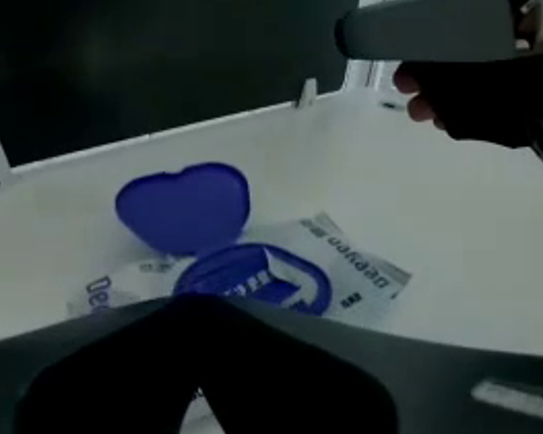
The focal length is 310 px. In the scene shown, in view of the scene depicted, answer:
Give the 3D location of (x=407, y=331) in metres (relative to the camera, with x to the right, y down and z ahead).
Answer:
(0.097, 0.082, 0.222)

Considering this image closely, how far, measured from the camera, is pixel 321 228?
0.890 ft

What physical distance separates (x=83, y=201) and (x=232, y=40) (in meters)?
0.288

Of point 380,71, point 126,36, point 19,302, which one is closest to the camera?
point 19,302

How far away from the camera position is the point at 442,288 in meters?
0.260

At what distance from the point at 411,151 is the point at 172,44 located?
1.268 feet

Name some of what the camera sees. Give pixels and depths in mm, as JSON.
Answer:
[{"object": "open pack", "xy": [248, 280], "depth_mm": 202}]

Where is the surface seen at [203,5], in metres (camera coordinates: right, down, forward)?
(-0.073, -0.253, 0.311)

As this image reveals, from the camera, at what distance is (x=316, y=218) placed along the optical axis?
11.35 inches

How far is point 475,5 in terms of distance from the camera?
0.306 ft

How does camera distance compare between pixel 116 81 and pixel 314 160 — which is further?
pixel 314 160

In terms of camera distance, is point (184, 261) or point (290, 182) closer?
point (184, 261)

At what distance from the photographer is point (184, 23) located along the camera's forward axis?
12.10 inches

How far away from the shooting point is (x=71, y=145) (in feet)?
0.946

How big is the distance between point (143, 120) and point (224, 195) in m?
0.187

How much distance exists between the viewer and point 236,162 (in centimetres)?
36.9

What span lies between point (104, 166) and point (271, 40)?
0.318 metres

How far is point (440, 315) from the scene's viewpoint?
23.8cm
